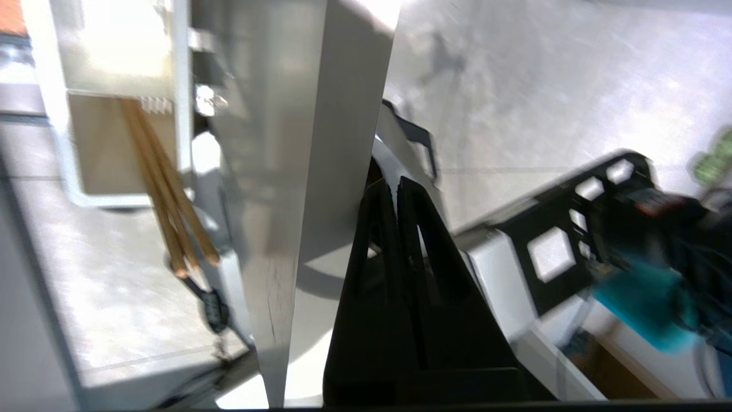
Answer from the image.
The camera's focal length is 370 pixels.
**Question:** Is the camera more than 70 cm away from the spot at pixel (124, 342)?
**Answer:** yes

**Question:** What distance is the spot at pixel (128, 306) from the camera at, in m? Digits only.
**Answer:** 0.993

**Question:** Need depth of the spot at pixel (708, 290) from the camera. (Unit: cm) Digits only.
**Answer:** 34.3

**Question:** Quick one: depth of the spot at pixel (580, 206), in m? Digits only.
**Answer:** 0.424

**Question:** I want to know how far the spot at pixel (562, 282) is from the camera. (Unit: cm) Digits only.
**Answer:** 45.1

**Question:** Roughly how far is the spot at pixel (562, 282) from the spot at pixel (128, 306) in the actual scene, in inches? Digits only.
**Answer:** 41.2

